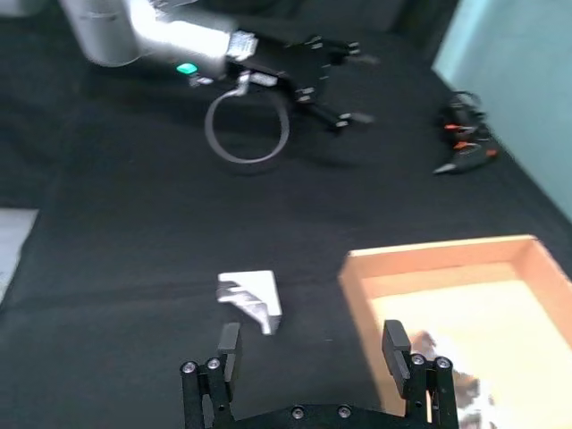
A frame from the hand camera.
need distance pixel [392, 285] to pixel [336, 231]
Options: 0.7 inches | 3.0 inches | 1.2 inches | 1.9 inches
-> 3.0 inches
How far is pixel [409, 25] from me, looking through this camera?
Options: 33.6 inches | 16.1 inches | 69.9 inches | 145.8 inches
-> 33.6 inches
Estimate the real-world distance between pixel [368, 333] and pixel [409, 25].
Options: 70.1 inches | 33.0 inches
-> 33.0 inches
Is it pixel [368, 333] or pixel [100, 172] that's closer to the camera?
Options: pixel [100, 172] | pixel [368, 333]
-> pixel [368, 333]
